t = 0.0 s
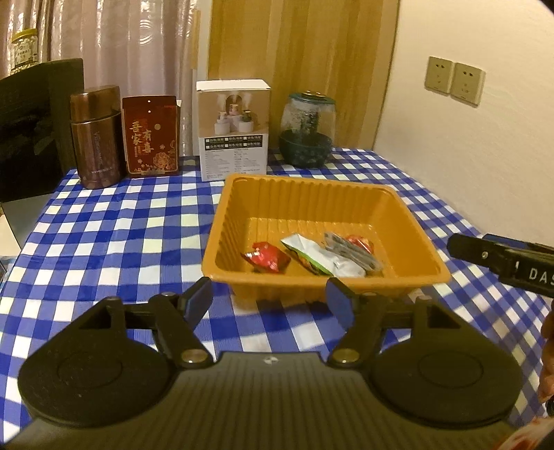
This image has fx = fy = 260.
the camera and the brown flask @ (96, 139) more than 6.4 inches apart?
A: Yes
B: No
A: Yes
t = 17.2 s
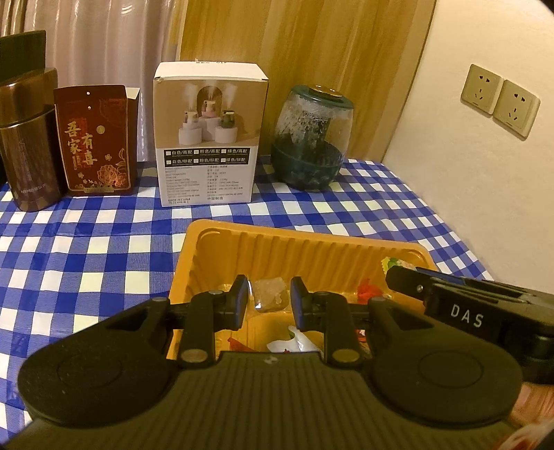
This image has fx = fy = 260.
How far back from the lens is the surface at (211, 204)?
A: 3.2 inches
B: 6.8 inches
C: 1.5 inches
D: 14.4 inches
D: 14.4 inches
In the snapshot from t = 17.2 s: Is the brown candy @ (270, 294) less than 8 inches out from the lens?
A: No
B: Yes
B: Yes
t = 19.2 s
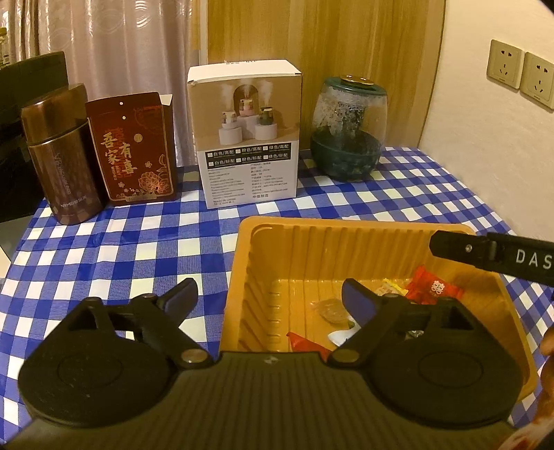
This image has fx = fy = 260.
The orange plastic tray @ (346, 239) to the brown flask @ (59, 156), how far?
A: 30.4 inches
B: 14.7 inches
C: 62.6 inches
B: 14.7 inches
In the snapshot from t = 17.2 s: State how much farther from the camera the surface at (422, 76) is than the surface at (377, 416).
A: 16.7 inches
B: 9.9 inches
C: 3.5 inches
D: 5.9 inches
A: 16.7 inches
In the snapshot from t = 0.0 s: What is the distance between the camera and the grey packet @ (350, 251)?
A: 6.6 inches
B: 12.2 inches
B: 12.2 inches
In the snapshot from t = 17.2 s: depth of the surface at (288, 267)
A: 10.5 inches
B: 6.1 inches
A: 10.5 inches
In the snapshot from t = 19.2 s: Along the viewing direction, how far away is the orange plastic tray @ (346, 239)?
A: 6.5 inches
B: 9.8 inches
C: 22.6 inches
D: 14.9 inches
B: 9.8 inches
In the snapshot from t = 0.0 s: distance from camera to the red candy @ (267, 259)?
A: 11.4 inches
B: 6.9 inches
A: 11.4 inches
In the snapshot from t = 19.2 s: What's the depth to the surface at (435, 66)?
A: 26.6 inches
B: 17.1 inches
B: 17.1 inches
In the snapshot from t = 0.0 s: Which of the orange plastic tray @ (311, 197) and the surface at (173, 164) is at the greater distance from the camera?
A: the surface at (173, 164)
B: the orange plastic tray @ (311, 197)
A: the surface at (173, 164)
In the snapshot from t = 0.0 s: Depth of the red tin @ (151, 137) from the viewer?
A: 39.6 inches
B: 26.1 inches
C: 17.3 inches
C: 17.3 inches
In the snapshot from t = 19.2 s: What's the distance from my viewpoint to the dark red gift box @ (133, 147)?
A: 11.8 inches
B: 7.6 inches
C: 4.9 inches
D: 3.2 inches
A: 11.8 inches
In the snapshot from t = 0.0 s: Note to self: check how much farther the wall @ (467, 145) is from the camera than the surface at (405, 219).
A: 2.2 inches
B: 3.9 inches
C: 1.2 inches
B: 3.9 inches
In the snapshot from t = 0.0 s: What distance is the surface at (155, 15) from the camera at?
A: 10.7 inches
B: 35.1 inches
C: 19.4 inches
B: 35.1 inches
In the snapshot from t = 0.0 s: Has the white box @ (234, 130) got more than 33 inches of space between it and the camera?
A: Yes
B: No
B: No
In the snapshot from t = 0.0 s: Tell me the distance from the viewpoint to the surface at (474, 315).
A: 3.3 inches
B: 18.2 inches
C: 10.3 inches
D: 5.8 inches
C: 10.3 inches
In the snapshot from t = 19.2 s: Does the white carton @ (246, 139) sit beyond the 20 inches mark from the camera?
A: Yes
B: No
B: No
